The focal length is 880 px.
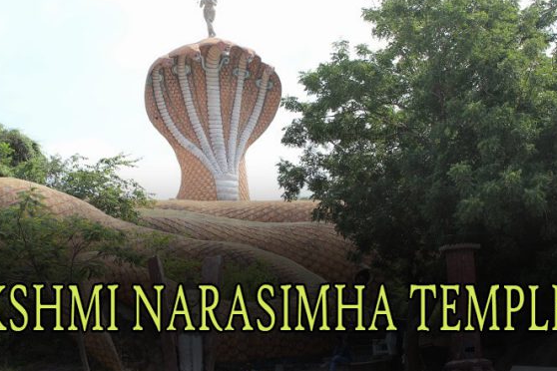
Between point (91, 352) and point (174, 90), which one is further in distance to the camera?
point (174, 90)

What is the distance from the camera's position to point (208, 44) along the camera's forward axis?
28595 mm

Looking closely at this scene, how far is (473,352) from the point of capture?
1129 centimetres

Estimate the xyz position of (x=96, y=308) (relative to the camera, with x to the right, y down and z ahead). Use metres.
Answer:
(-2.65, 1.79, 12.74)

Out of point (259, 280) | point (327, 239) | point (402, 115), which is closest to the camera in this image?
point (402, 115)

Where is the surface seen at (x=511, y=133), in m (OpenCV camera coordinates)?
(2.90, -0.65, 11.10)

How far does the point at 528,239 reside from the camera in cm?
1221

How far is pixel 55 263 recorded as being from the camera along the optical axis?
1082 cm

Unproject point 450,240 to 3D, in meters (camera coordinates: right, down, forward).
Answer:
(2.40, 0.77, 12.41)

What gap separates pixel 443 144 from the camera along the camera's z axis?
12.1 meters

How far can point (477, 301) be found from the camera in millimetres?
11827

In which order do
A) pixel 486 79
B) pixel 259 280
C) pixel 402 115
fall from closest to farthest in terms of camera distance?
pixel 486 79 < pixel 402 115 < pixel 259 280

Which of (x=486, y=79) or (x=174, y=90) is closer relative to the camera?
(x=486, y=79)

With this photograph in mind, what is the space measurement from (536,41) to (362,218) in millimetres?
3907

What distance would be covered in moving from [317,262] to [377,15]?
27.2 feet

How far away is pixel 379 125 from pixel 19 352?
297 inches

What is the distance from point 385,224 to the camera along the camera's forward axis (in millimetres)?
13876

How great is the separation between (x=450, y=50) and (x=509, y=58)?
877mm

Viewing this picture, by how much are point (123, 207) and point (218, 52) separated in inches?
362

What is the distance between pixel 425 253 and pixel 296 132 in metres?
3.02

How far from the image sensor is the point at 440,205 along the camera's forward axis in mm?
12000

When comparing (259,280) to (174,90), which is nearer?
(259,280)

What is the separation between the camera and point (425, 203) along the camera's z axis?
1218 cm
